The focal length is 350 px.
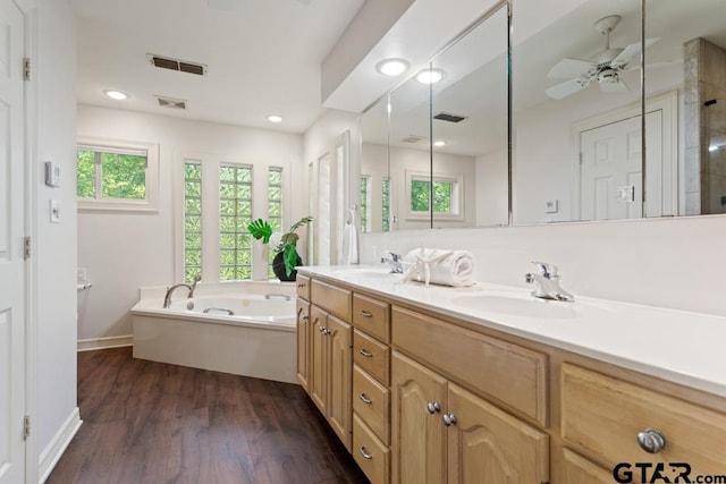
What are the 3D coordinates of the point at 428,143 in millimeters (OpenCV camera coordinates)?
(383, -579, 2029)

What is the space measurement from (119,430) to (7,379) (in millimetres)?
882

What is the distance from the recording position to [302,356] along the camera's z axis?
2285 millimetres

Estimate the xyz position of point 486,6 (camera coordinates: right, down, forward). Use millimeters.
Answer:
(527, -1010, 1479)

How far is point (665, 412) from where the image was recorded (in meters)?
0.51

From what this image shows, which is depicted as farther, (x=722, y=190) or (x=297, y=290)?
(x=297, y=290)

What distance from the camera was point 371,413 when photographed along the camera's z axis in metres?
1.38

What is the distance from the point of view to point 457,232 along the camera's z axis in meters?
1.79

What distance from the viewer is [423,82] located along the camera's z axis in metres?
1.99

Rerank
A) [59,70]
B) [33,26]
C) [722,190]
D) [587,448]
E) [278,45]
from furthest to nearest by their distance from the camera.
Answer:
[278,45], [59,70], [33,26], [722,190], [587,448]

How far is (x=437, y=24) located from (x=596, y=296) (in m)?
1.34

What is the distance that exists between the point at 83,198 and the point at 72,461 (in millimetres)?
2673

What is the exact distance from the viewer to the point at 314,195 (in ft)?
12.9

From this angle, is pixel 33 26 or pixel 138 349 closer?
pixel 33 26

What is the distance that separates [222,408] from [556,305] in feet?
6.91

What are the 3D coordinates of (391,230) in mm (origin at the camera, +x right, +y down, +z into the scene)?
(201, -79, 2404)

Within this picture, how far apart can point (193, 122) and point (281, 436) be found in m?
3.43

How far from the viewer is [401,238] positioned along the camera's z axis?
2.30 meters

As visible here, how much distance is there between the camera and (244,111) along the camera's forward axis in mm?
3617

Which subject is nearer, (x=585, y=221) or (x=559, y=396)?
(x=559, y=396)

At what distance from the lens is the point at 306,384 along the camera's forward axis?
7.16ft

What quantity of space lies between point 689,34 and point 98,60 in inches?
133

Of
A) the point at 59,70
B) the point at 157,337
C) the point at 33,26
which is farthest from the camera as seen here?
the point at 157,337
